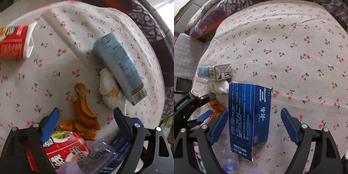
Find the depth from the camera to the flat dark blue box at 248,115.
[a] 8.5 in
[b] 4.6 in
[b] 4.6 in

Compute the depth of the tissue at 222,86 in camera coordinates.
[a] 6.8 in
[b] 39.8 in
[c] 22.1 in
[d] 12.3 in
[a] 6.8 in

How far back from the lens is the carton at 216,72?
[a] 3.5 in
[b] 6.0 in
[b] 6.0 in

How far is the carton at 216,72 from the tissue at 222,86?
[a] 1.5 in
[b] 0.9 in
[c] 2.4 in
[a] 1.5 in

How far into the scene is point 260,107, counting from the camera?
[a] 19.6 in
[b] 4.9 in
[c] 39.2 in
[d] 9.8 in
[b] 4.9 in

